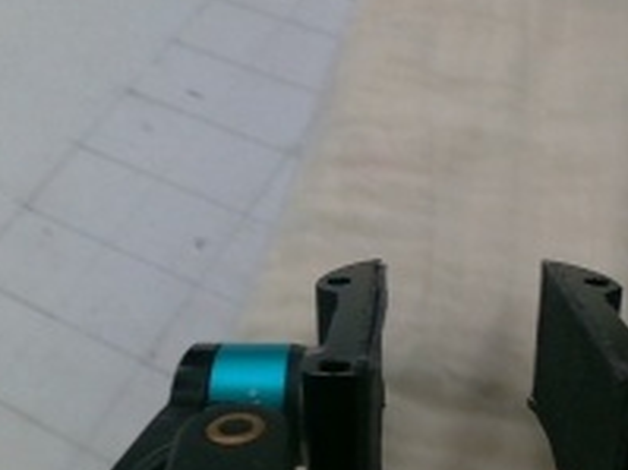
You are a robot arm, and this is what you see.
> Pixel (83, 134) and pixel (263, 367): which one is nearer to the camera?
pixel (263, 367)
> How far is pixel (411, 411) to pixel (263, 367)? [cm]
3.7
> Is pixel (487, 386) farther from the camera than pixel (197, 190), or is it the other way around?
pixel (197, 190)
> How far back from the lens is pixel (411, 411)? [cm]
10.7
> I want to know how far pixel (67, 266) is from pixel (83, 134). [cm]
3.8
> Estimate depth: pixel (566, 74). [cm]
16.9
